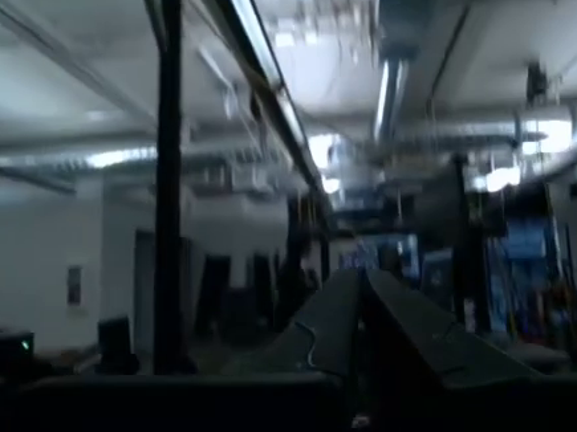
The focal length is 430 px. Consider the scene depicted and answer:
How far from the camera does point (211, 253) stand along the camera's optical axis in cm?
556.6

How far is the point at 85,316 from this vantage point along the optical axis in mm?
5265

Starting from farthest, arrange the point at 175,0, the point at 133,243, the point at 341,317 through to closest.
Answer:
the point at 133,243 > the point at 175,0 > the point at 341,317

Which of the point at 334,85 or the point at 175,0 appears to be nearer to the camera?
the point at 175,0

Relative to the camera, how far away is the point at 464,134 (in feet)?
14.828

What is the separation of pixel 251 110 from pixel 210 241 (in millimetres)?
2053

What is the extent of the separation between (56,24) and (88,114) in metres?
1.247

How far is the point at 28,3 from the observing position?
2835 mm

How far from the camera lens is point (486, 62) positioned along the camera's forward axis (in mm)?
3598

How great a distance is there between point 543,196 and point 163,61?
5290mm

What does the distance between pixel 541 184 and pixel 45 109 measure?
5388mm

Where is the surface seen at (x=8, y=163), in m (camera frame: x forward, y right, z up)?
(4.655, -2.888, 0.545)

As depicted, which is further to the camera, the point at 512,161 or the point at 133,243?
the point at 133,243

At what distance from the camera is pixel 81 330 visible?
17.101 ft

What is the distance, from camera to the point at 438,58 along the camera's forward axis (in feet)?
11.682

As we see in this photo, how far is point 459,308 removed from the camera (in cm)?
110.7

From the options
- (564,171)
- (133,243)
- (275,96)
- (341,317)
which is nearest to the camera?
(341,317)

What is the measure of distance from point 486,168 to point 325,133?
2.070 metres

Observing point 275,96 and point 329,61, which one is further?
point 329,61

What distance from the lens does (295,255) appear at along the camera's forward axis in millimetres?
5280

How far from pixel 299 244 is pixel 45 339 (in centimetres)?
307.4

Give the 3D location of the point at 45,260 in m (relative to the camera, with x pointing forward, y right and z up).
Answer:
(5.179, -2.793, -0.512)

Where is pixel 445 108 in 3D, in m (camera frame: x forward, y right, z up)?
(4.451, 1.664, 1.147)
